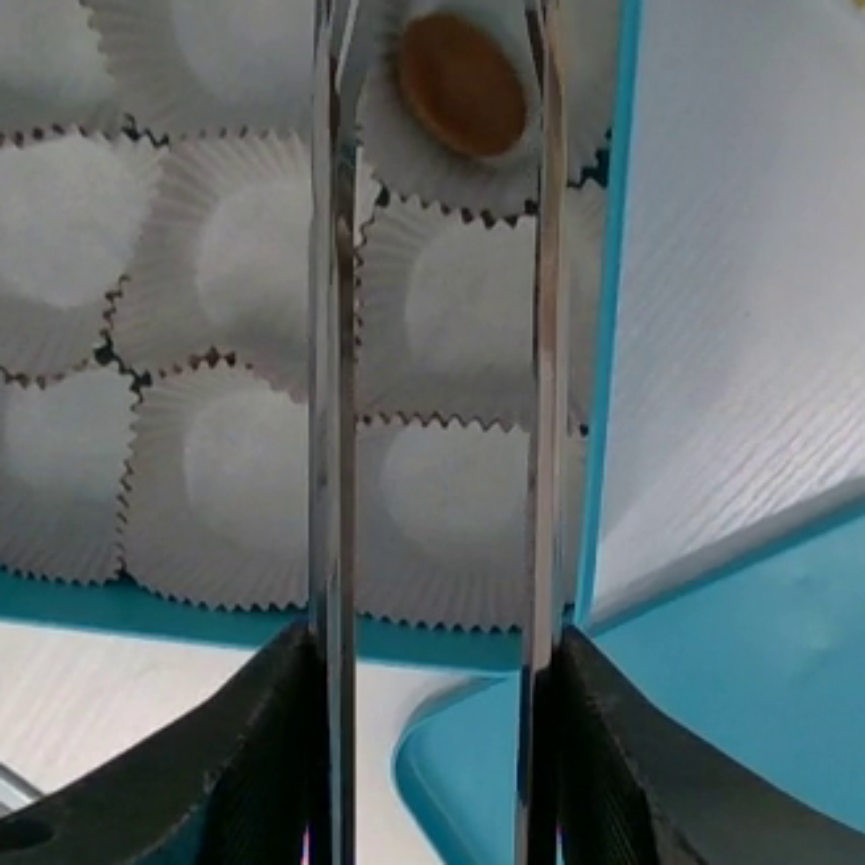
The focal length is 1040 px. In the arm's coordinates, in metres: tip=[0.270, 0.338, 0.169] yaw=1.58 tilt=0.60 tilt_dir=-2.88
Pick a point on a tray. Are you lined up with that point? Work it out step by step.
Tray: pixel (855, 660)
Going straight down, the gripper lands at: (521, 448)
Offset right in the picture ≈ 0.095 m
Offset up in the picture ≈ -0.063 m
Picture right, in the arm's axes = (cos(yaw), sin(yaw)) = (cos(1.58), sin(1.58)) = (-0.009, 1.000)
Picture up, in the arm's axes = (-sin(yaw), cos(yaw)) = (-1.000, -0.009)
Move = offset right × picture right + offset up × picture up = 0.095 × (-0.009, 1.000) + (-0.063) × (-1.000, -0.009) = (0.062, 0.096) m
Target = tip + move = (0.270, 0.338) + (0.062, 0.096) = (0.332, 0.434) m
Distance to move = √(0.062² + 0.096²) = 0.114 m
Lined up (within 0.02 m)? 0.114 ≥ 0.02, so no
